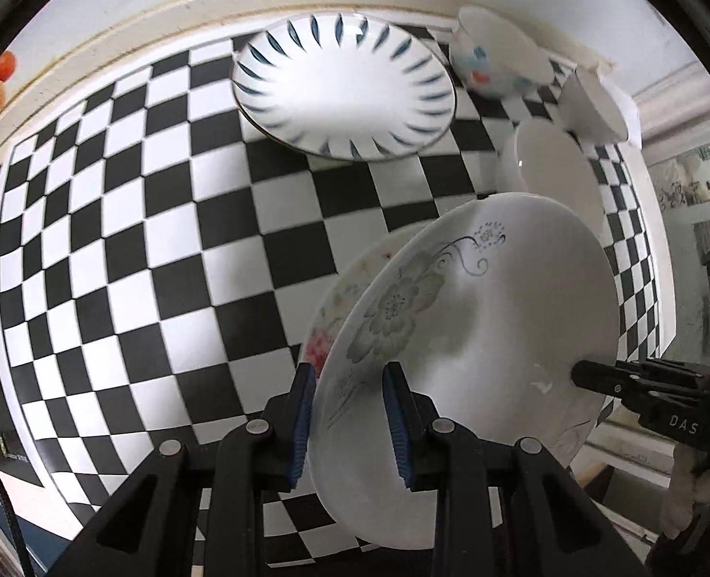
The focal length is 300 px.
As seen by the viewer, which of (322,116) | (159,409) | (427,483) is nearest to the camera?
(427,483)

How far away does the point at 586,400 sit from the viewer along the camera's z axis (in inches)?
6.02

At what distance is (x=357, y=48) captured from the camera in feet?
0.757

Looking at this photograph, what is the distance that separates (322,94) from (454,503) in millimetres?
284

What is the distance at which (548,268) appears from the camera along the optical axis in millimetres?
141

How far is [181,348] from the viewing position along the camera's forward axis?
0.189m

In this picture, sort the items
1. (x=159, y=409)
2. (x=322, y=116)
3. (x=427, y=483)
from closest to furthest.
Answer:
(x=427, y=483) → (x=159, y=409) → (x=322, y=116)

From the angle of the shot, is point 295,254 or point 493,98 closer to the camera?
point 295,254

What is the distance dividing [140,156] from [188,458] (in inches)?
10.11

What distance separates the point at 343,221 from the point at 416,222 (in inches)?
2.29

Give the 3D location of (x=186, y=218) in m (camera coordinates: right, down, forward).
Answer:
(-0.130, -0.054, 0.197)

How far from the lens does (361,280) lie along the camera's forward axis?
177 millimetres

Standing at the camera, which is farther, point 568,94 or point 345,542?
point 568,94

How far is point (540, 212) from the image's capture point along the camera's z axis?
11.3 cm

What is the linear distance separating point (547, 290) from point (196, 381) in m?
0.247

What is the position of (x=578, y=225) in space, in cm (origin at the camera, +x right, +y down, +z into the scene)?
(11.4, -3.3, 11.7)

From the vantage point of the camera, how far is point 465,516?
0.141ft

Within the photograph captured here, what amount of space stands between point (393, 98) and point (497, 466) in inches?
11.01

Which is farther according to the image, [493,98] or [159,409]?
[493,98]

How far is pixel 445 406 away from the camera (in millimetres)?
163

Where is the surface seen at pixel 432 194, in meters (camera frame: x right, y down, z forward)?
(0.064, -0.077, 0.229)

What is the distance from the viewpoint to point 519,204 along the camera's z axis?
108 millimetres

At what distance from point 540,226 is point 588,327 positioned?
0.297 feet
